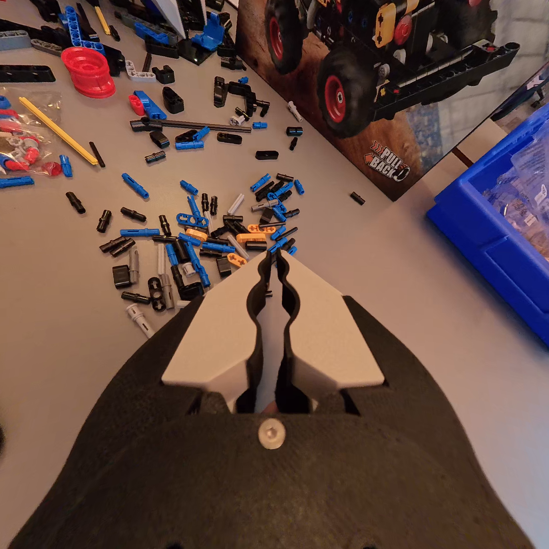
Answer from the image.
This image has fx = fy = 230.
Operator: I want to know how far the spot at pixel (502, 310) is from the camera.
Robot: Depth: 9 in.
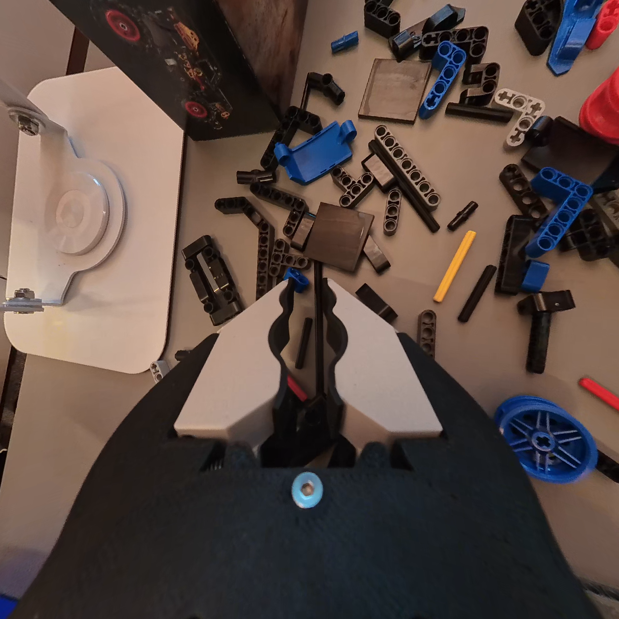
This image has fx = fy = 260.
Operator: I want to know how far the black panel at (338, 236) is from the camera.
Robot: Depth: 6 in.
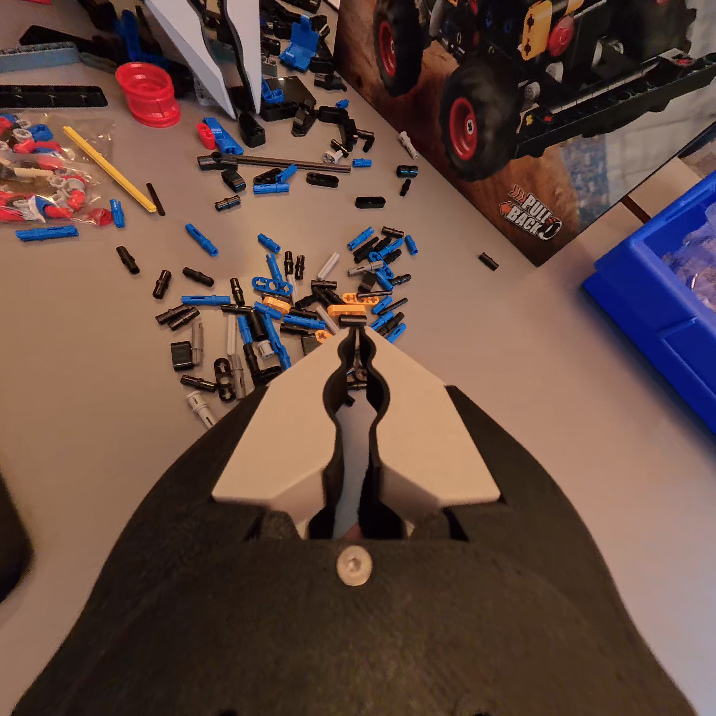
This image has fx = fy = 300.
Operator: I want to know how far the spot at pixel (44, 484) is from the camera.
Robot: Depth: 5 in.
